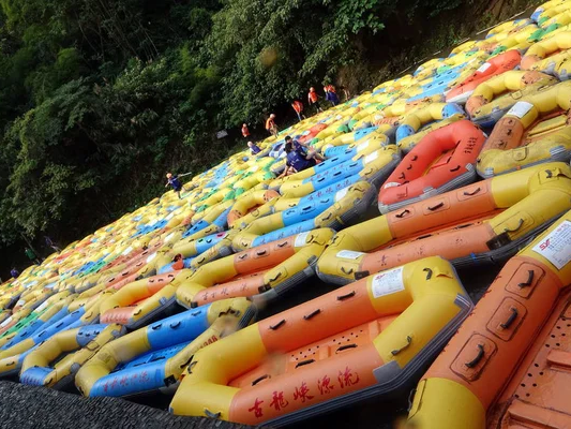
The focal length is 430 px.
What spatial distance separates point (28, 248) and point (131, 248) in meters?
12.3

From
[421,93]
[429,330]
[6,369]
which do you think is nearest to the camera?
[429,330]

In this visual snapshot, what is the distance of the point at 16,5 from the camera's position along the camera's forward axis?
1983 centimetres

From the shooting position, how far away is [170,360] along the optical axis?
13.6ft

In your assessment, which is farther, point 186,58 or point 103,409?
point 186,58

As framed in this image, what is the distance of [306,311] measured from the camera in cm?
371

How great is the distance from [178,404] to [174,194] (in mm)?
10649

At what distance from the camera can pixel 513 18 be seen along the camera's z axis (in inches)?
394

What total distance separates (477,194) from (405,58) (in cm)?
938

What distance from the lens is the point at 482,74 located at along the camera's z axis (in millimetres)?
6851

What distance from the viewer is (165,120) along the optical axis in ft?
57.5

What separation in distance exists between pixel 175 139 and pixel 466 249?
51.5 feet

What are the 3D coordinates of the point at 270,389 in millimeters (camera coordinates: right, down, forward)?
(-103, 1204, 2954)

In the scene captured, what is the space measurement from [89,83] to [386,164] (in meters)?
16.9

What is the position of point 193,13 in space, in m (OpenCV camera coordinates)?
(-3.97, -8.65, 18.55)

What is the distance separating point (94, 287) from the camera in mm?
8102

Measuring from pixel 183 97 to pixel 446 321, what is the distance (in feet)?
54.2

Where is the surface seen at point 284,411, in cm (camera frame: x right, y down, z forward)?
(-1, 133, 291)

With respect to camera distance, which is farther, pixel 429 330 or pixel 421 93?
pixel 421 93

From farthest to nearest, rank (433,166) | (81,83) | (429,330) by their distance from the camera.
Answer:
(81,83)
(433,166)
(429,330)

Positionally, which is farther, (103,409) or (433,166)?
(433,166)

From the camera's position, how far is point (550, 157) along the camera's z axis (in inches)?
159

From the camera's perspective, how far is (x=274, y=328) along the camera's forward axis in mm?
3722
